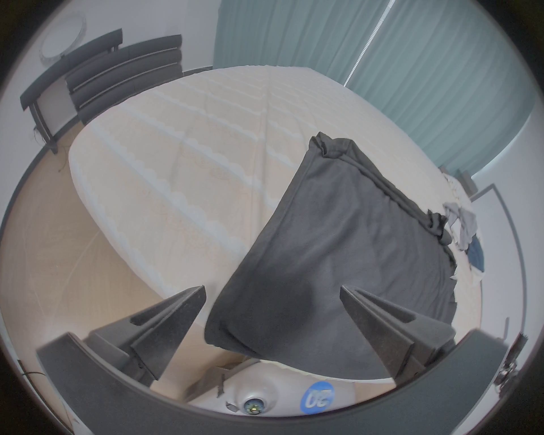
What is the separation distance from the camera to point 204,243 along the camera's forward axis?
13.4cm

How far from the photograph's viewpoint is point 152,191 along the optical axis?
0.138 m

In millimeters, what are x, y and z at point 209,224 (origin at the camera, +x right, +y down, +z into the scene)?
(-63, 7, 143)

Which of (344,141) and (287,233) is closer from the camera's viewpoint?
(287,233)

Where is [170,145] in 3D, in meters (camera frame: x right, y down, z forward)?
(-0.144, -0.103, 0.171)

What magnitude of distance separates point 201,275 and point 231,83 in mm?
460

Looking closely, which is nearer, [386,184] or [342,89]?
[386,184]

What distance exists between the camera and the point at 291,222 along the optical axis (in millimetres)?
166

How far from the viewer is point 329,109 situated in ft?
1.252

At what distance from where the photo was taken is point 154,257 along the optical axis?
115 millimetres

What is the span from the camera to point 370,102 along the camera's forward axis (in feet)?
3.221

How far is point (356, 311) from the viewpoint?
0.226 feet

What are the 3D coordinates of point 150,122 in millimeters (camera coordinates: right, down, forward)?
(-211, -165, 181)

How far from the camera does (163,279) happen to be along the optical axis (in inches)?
4.39

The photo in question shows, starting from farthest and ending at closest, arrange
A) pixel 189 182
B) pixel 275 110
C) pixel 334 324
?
pixel 275 110, pixel 189 182, pixel 334 324

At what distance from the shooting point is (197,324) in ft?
0.337

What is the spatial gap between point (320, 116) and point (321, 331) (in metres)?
0.443

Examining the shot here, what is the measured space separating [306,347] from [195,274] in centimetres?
12.8

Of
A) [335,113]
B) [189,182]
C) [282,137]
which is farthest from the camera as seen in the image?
[335,113]

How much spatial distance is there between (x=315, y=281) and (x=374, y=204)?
175mm

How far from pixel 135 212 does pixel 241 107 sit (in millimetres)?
270

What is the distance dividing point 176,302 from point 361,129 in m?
0.586

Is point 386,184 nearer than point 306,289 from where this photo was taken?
No
